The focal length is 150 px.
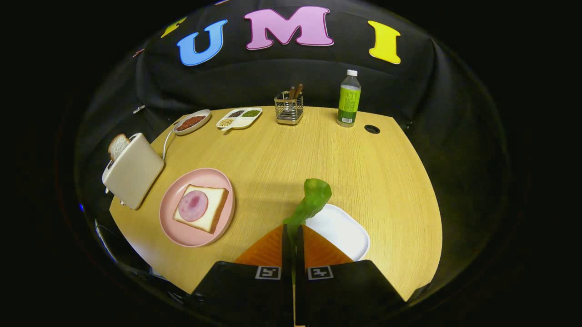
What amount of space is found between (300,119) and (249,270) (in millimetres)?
515

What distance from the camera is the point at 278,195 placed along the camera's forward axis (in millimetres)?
292

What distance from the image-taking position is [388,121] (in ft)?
1.616

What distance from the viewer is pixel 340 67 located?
45.6cm

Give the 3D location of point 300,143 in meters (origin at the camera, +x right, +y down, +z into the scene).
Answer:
(0.015, -0.083, 0.405)

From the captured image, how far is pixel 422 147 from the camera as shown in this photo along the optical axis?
24.14 inches

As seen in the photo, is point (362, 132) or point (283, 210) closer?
point (283, 210)

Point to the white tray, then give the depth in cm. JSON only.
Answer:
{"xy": [345, 235], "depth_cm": 21.2}

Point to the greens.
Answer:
(311, 200)

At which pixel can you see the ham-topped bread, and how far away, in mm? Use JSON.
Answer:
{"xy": [202, 207], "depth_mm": 236}

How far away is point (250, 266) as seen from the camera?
0.066 m

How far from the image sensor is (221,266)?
0.061 metres

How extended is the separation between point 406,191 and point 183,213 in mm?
487

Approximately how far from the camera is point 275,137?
0.429m

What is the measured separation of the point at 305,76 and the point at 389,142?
17.93 inches

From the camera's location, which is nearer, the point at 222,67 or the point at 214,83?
the point at 222,67

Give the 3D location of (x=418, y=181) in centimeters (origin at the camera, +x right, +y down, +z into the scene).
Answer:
(32.0, 3.5, 28.7)

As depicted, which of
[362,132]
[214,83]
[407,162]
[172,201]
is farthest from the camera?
[214,83]

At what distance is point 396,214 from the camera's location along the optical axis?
23.8cm

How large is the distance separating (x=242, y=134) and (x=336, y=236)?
42.7cm
